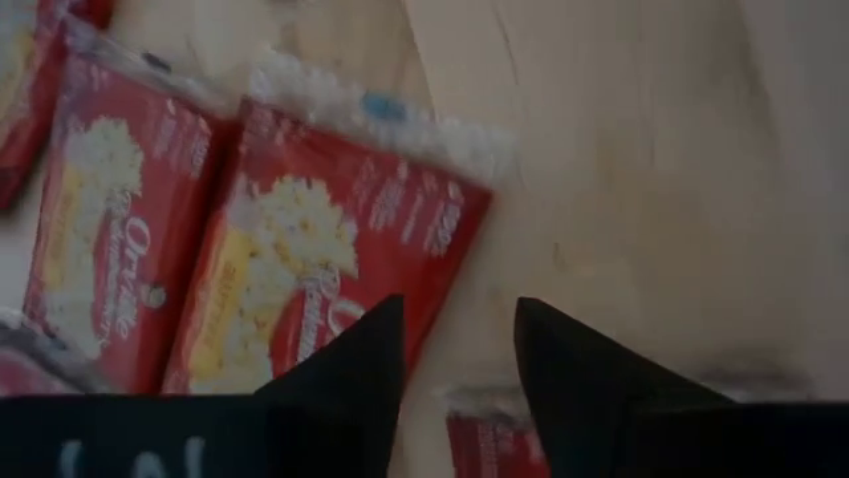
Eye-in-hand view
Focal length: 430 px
Prompt: Sharing only one half of the picture, right or left, which half would mostly show the red popcorn packet at column 33, row 51?
Response: left

Prompt: Which side of centre, left or right, is the only one the popcorn bag at column 142, row 126 is present in?
Response: left

